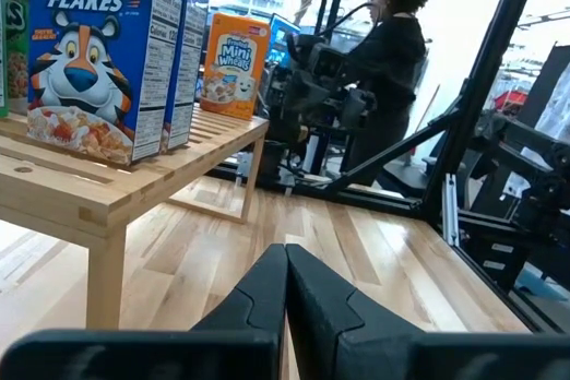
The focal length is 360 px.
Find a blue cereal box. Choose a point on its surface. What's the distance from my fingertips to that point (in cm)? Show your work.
Where the fingertips would meet: at (288, 260), depth: about 11.0 cm
Blue cereal box: at (102, 39), depth: about 19.5 cm
Forward = object depth - fingertip depth = 19.5 - 11.0 = 8.5 cm
Right of the fingertips: about -9.5 cm
Down from the fingertips: about -10.8 cm
Total distance = sqrt(forward^2 + right^2 + down^2) = sqrt(8.5^2 + (-9.5)^2 + (-10.8)^2) = 16.7 cm
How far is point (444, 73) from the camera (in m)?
3.67
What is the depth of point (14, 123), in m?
0.25
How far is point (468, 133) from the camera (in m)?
0.70
